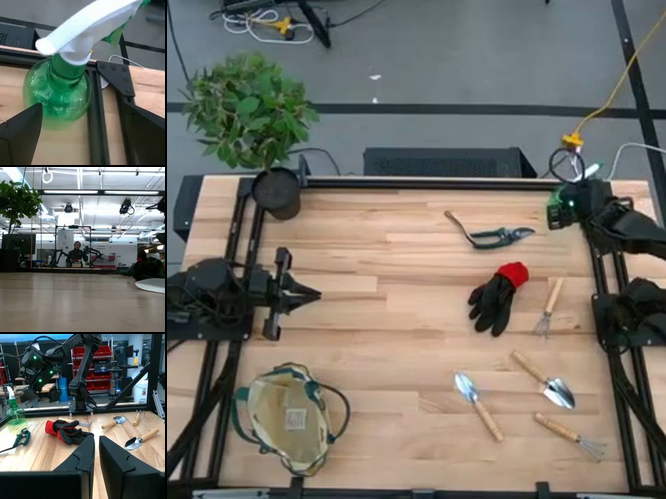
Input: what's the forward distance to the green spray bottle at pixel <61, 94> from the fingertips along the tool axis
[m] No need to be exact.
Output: approx. 0.05m
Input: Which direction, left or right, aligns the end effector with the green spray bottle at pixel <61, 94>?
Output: left
